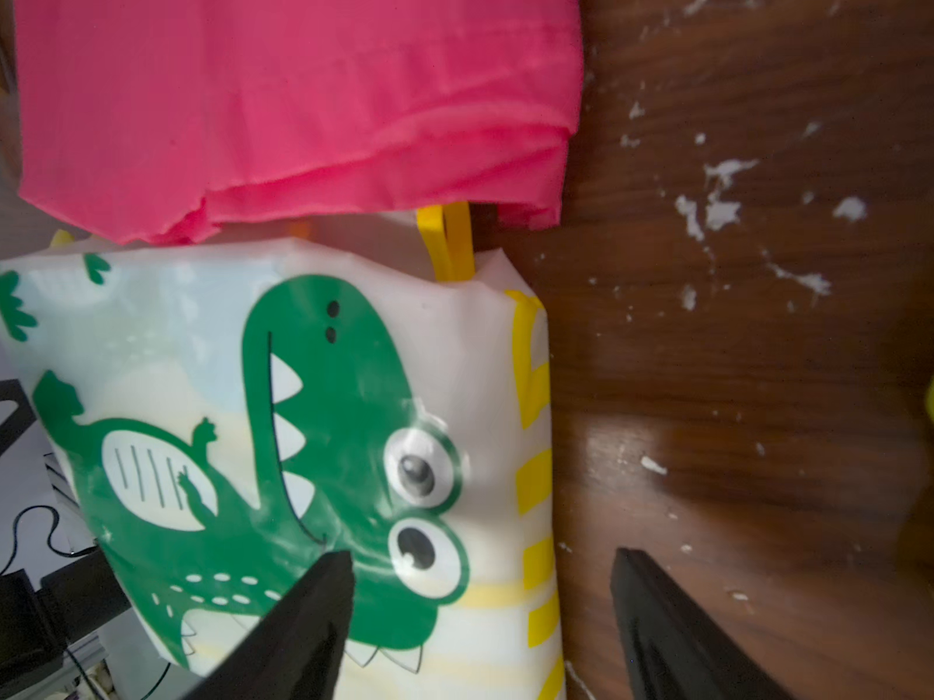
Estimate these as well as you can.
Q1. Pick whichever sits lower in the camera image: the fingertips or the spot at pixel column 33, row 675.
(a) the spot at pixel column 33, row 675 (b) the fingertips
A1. (a) the spot at pixel column 33, row 675

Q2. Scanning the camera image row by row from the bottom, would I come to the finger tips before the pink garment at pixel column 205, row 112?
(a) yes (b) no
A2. (a) yes

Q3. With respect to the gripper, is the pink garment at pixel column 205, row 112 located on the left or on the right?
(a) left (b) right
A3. (a) left

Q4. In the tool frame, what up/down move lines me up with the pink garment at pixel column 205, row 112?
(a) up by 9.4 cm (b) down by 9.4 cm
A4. (a) up by 9.4 cm

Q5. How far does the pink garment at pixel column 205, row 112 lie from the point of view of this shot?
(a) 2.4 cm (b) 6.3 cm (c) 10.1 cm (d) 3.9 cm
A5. (c) 10.1 cm

